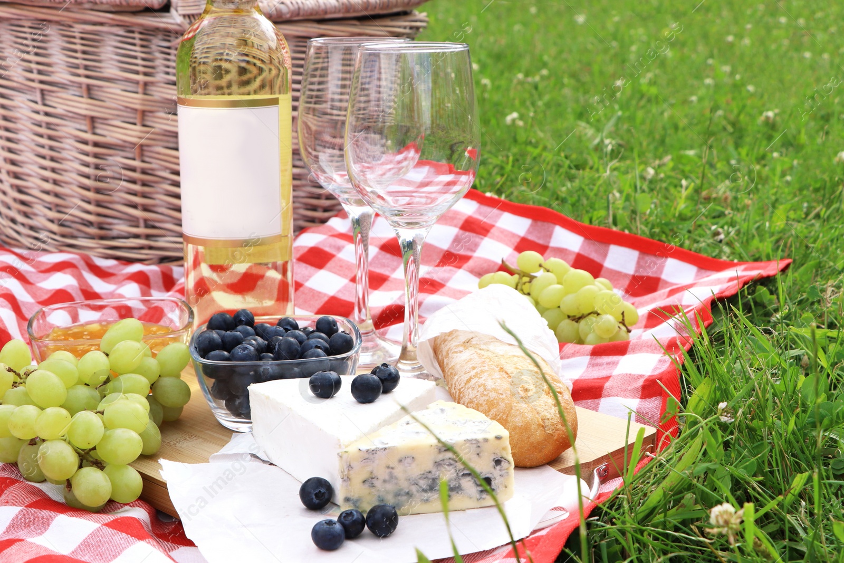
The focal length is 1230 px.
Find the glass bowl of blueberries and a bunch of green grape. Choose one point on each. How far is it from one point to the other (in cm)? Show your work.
Glass bowl of blueberries: pixel (266, 356), depth ~ 73.8 cm
Bunch of green grape: pixel (569, 299), depth ~ 94.2 cm
Offset in the image plane ~ 20.9 cm
Depth offset = 94.2 - 73.8 = 20.4 cm
Straight-line distance = sqrt(offset in the image plane**2 + depth offset**2) = sqrt(20.9**2 + 20.4**2) = 29.2 cm
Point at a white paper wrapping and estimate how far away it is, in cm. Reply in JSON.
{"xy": [489, 321], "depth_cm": 80.6}
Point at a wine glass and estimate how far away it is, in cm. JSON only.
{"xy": [412, 148], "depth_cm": 70.9}
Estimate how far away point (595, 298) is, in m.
0.928
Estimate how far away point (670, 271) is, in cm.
104.3
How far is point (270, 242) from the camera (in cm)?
85.8
